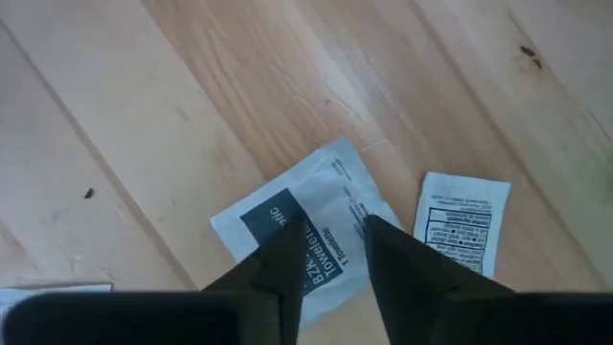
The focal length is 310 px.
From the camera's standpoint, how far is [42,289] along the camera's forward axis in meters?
0.107

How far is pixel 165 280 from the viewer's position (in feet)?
0.349

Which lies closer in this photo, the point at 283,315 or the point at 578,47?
the point at 283,315

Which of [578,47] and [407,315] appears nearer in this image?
[407,315]

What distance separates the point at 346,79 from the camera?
0.103 m

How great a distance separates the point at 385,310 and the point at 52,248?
0.112m

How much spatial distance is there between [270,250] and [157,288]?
5.6cm

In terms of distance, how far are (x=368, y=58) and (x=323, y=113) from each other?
0.076 feet

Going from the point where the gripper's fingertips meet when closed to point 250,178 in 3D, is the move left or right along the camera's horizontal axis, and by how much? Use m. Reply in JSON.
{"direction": "left", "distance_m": 0.030}

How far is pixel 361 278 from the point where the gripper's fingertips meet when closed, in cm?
1.9

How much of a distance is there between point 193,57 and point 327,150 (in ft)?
0.177

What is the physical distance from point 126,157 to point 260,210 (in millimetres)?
48

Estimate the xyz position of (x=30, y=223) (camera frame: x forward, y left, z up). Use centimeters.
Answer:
(10.5, 9.6, -1.7)

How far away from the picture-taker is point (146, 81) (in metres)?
0.103

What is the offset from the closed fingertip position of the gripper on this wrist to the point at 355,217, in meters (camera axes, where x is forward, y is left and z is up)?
(-0.004, -0.005, 0.004)

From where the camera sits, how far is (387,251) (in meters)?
0.083

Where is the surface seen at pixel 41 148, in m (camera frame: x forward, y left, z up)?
(0.104, 0.091, 0.009)

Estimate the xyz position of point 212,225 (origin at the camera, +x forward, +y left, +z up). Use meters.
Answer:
(0.105, 0.033, -0.018)

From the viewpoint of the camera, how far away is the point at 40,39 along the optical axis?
0.335ft

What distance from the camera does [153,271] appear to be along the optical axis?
0.106 meters

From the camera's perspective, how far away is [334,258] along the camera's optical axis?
0.345ft

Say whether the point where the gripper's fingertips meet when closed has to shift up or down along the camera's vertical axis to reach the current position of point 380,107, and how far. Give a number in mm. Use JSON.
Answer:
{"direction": "up", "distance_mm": 40}

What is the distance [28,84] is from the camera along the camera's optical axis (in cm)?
10.3

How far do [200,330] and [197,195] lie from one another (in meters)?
0.074
